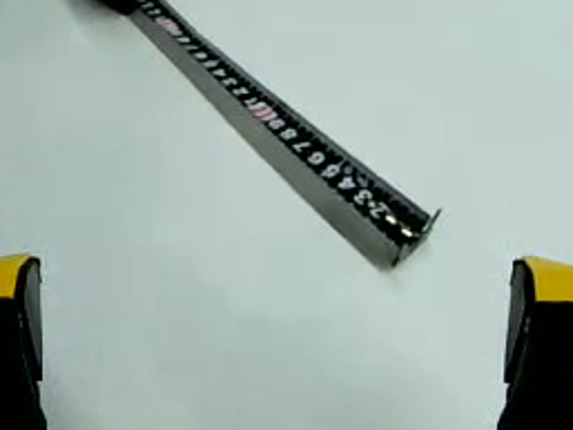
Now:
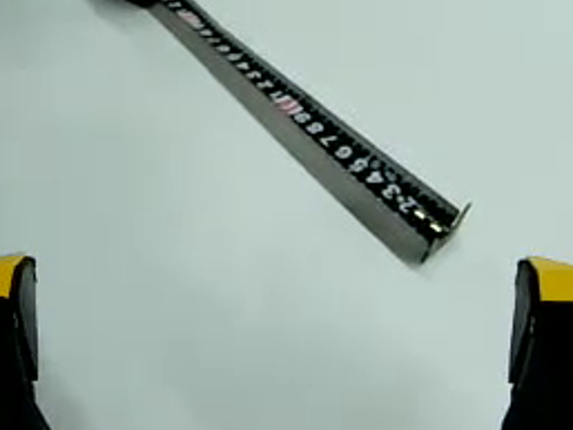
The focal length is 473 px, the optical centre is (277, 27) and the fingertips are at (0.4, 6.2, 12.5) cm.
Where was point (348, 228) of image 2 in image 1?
[322, 233]
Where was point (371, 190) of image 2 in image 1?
[342, 195]
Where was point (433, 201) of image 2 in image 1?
[404, 207]
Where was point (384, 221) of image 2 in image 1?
[356, 226]
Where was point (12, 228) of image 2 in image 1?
out of view
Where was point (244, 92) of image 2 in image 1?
[220, 98]
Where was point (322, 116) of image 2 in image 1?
[295, 123]
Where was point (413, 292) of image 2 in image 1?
[386, 297]
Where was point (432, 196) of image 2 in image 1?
[403, 202]
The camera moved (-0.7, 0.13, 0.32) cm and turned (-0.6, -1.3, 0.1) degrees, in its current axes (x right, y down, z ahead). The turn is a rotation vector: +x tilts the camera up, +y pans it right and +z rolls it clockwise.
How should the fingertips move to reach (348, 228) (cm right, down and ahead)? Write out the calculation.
Match in image 1: (322, 233)
Lens distortion: too large to triangulate
Estimated depth ≈ 18.8 cm
Right of the camera ≈ 3.1 cm
Down from the camera ≈ 8.6 cm
Offset = (right, down, depth) − fingertips = (3.1, 8.6, 18.8) − (0.4, 6.2, 12.5) = (2.7, 2.4, 6.3) cm
Between the fingers? no
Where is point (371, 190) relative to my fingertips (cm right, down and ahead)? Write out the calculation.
Match in image 1: (342, 195)
Lens distortion: too large to triangulate
Estimated depth ≈ 19.3 cm
Right of the camera ≈ 4.1 cm
Down from the camera ≈ 7.0 cm
Offset = (right, down, depth) − fingertips = (4.1, 7.0, 19.3) − (0.4, 6.2, 12.5) = (3.7, 0.8, 6.8) cm
Between the fingers? no
